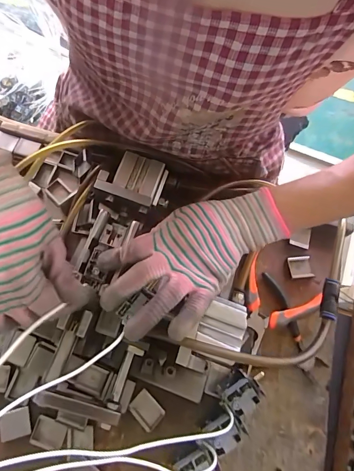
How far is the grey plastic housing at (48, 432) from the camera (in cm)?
35.7
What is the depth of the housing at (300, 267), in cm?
43.9
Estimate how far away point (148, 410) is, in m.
0.368
